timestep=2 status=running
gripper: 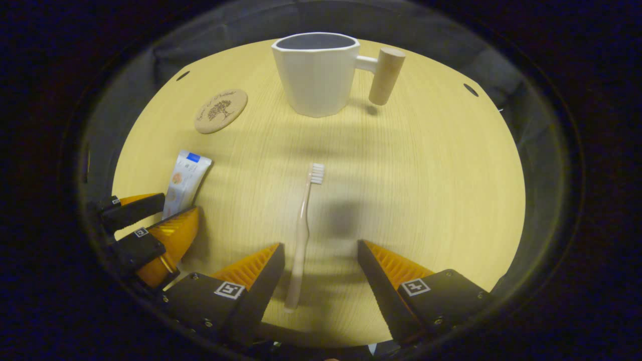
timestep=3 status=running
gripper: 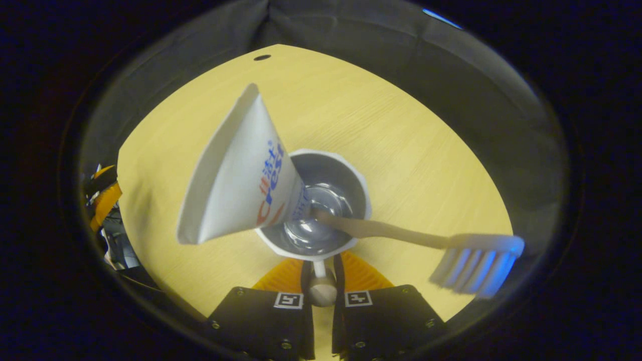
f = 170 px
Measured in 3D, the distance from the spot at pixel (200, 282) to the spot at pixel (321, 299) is 23.2 centimeters.
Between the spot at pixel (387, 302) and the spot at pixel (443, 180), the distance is 27.5 centimeters.
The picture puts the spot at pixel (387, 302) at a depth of 6.3 centimeters.
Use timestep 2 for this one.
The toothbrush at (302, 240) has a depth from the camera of 15.6 centimeters.
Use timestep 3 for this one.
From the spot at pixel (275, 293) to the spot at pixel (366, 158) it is 22.5 centimeters.
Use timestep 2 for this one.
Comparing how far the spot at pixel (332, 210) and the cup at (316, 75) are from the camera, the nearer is the cup at (316, 75).
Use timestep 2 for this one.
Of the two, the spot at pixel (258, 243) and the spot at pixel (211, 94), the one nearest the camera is the spot at pixel (258, 243).
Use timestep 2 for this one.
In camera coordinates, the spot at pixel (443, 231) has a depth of 15.7 centimeters.
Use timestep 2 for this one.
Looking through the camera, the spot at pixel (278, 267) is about 14.0 centimeters away.
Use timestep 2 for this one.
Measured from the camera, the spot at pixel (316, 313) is 15.0 centimeters away.
